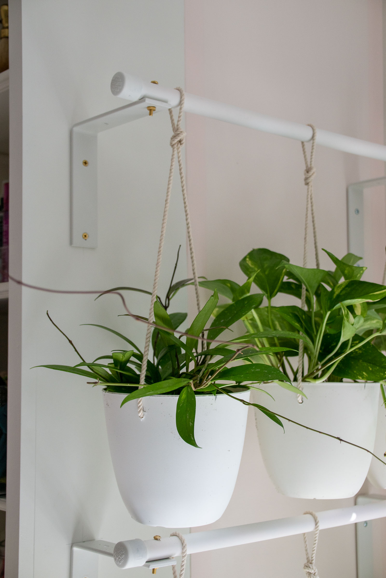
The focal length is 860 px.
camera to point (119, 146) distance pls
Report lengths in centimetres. 109.9 cm
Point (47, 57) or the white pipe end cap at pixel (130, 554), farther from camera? point (47, 57)
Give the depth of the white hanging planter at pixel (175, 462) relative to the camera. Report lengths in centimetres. 88.6 cm
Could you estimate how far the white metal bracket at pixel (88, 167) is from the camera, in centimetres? 105.0 cm
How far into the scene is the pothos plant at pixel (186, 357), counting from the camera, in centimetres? 92.6 cm
